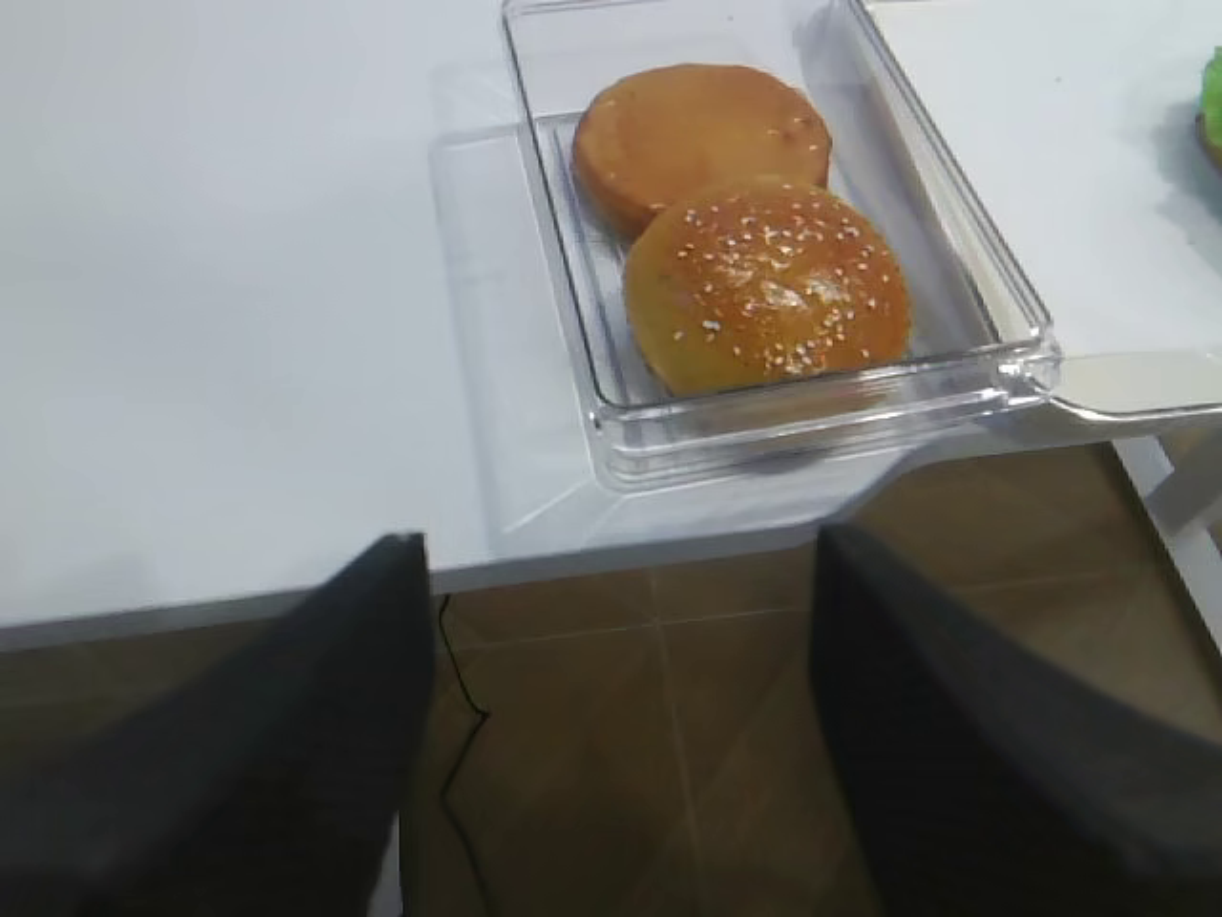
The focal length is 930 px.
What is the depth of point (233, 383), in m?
0.318
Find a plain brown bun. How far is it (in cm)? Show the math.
Position in the image: (673, 132)
Edge pixels: (575, 170), (813, 108)
Apparent size = sqrt((813 - 575)**2 + (170 - 108)**2) = 246 px
Actual size ~ 9.6 cm
Depth = focal length * actual size / apparent size = 930 * 9.6 / 246 = 36.3 cm
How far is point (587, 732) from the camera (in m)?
1.090
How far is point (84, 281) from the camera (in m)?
0.342
